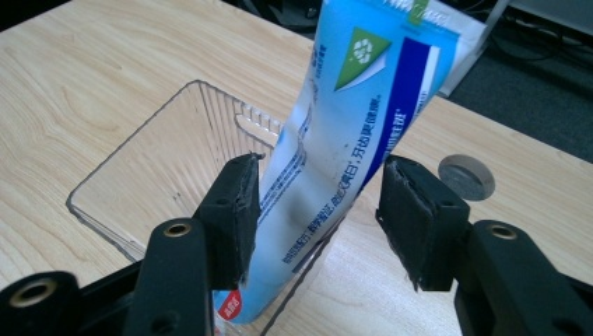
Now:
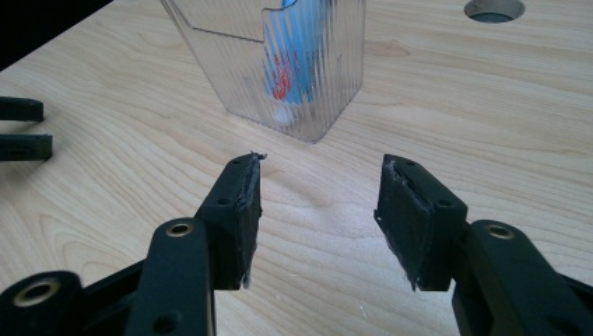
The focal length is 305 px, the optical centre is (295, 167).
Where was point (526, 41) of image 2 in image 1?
hidden
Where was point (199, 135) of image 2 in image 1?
hidden
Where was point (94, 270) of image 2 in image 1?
out of view
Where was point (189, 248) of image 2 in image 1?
on the gripper
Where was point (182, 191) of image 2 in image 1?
out of view
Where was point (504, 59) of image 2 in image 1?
hidden
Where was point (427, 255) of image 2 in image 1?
on the gripper
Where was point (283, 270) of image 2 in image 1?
out of view
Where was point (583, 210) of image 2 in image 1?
out of view
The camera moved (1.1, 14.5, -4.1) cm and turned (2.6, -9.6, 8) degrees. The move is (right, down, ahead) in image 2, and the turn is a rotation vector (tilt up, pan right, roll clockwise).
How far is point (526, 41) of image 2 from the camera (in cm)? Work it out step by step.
In image 1: hidden, so can't triangulate
Estimated depth ≈ 24.9 cm
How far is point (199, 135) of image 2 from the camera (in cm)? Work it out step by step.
In image 1: hidden, so can't triangulate
Estimated depth ≈ 26.2 cm
